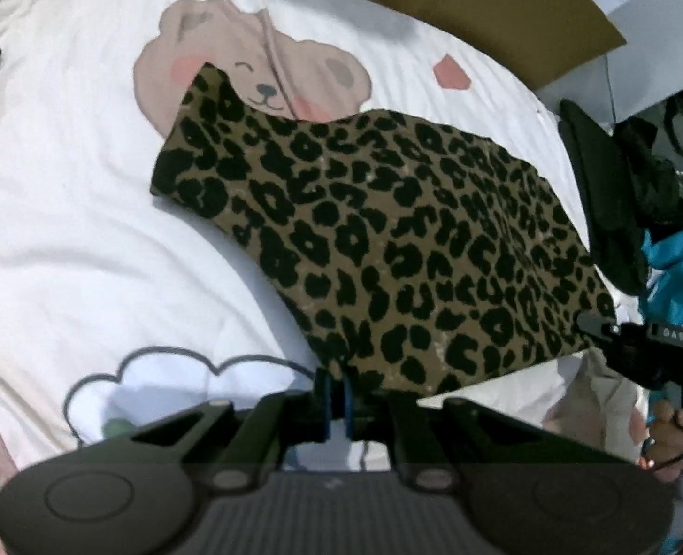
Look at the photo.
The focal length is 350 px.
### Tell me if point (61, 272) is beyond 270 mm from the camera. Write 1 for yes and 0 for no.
0

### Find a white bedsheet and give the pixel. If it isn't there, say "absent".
(54, 244)

